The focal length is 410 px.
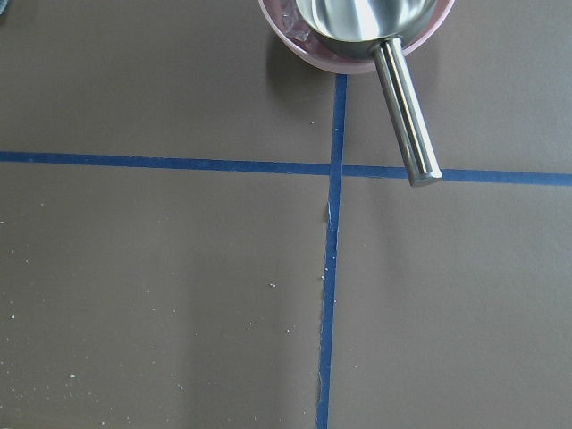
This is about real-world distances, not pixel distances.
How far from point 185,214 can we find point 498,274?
278 millimetres

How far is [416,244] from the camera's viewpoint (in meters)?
0.357

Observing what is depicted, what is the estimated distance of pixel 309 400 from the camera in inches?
14.24

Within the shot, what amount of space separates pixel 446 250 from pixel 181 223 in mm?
235

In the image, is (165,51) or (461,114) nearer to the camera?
(461,114)

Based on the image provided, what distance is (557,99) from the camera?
13.75 inches

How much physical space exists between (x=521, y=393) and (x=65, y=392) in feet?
1.328

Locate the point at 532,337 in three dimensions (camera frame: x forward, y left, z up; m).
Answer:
(0.345, -0.205, -0.104)

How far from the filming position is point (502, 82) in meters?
0.354

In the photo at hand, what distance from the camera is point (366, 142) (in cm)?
36.4

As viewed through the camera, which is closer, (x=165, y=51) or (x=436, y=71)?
(x=436, y=71)

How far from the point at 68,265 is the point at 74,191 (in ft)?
0.229

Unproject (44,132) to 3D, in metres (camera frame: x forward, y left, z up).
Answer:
(0.394, 0.232, 0.077)

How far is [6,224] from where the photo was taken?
0.395 metres

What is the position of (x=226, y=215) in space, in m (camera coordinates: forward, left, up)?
(0.374, 0.055, -0.002)

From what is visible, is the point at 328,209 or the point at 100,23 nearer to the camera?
the point at 328,209

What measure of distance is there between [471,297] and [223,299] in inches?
8.45

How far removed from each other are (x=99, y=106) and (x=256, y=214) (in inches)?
7.14

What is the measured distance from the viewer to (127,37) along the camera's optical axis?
389 mm

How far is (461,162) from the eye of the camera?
0.355 m

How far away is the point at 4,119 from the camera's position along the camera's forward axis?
0.398 metres
